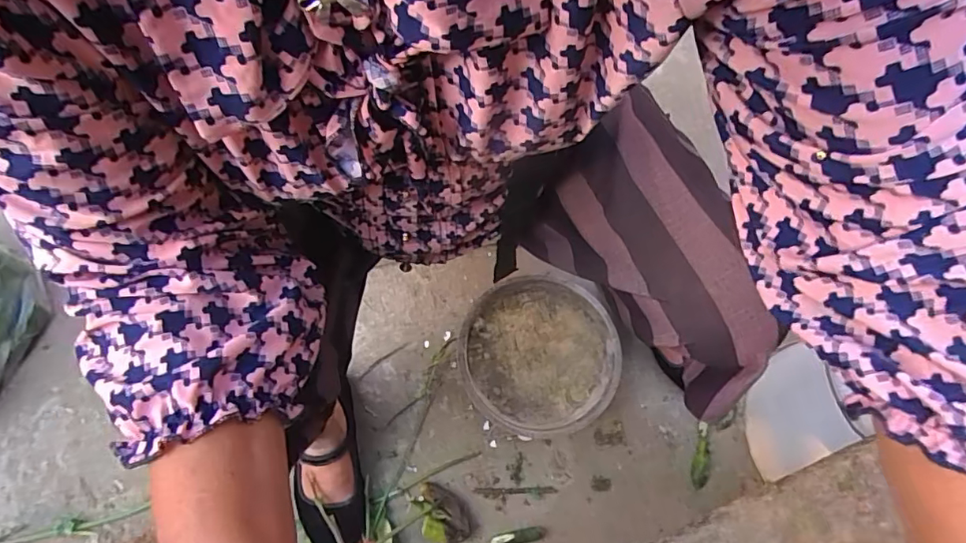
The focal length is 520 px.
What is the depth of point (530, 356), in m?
0.727
